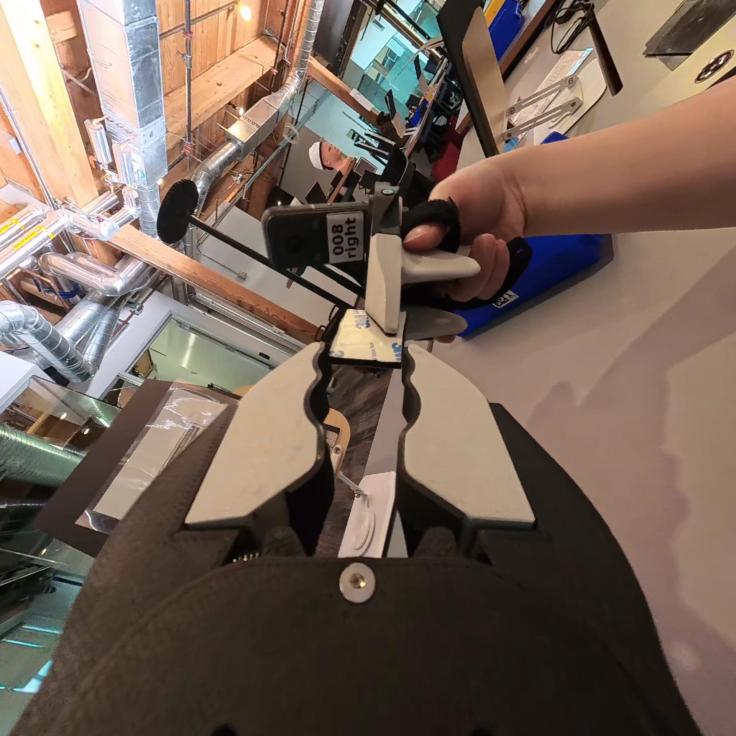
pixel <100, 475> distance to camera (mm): 472
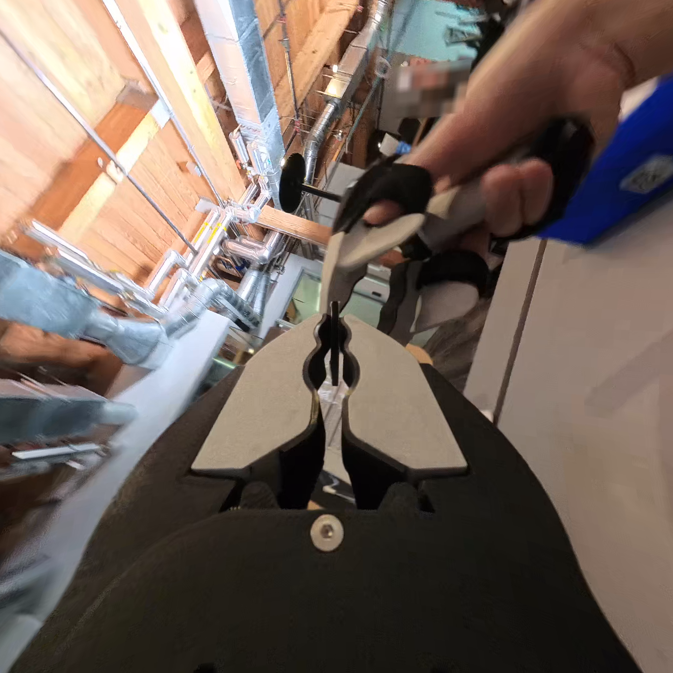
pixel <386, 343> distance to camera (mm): 106
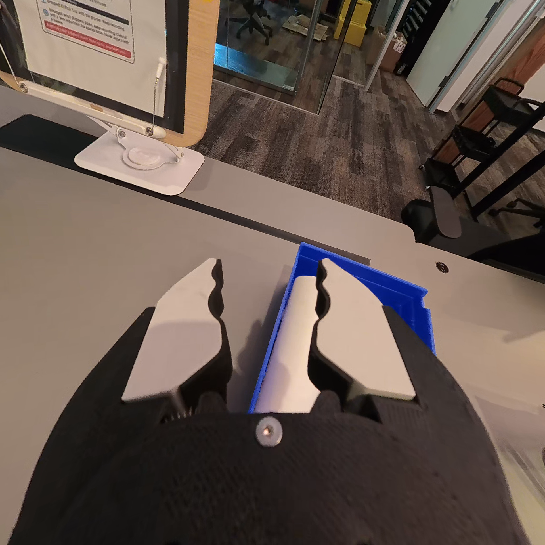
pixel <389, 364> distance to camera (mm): 69
